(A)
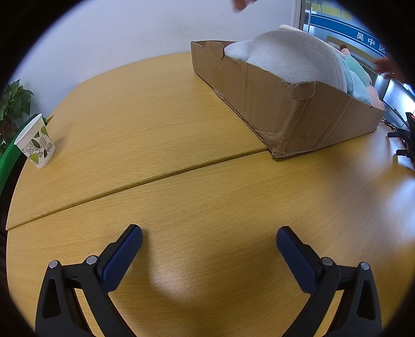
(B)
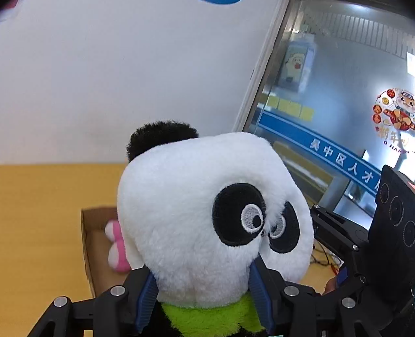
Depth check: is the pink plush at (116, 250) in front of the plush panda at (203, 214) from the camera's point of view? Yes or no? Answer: no
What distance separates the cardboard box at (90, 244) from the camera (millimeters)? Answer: 403 mm
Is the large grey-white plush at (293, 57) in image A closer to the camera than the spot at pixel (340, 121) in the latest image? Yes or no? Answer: yes
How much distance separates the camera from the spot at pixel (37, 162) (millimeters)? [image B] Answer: 635 mm
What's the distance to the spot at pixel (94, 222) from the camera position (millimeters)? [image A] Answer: 130 mm
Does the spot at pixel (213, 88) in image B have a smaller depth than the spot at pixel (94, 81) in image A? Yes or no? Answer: no
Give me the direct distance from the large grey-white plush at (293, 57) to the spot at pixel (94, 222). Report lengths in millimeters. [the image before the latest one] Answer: 306 mm
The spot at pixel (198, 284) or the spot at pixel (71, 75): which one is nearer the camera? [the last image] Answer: the spot at pixel (198, 284)
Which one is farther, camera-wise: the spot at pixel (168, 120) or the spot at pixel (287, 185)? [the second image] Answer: the spot at pixel (168, 120)
